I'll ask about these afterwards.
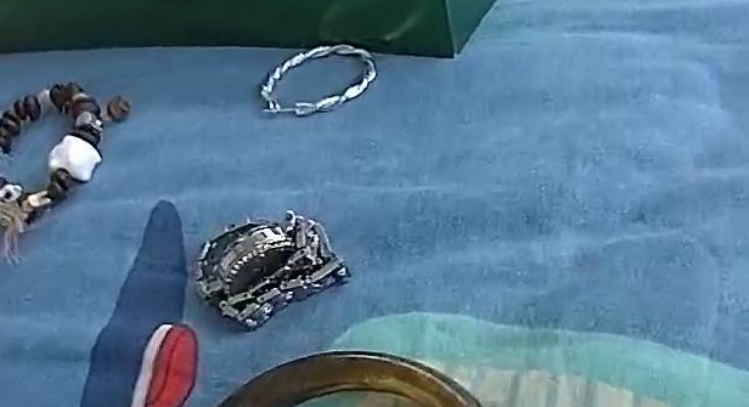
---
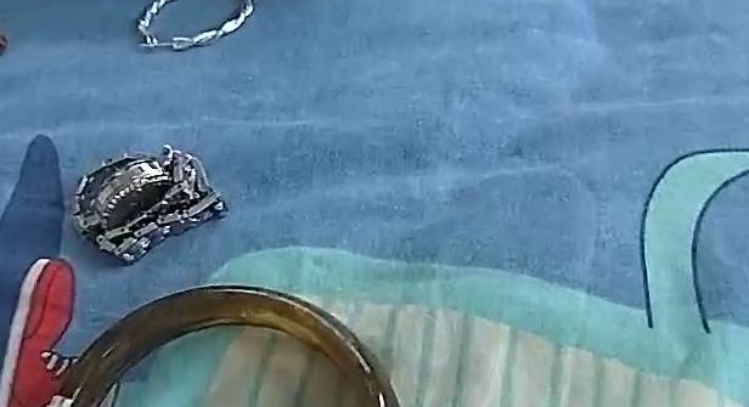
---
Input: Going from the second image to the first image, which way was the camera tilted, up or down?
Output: Up.
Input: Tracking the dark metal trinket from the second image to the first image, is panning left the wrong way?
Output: Yes.
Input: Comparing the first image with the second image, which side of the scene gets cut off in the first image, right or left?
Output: Right.
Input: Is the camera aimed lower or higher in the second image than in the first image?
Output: Lower.
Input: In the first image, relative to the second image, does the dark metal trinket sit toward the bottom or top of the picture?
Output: Bottom.
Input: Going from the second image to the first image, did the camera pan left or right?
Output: Left.
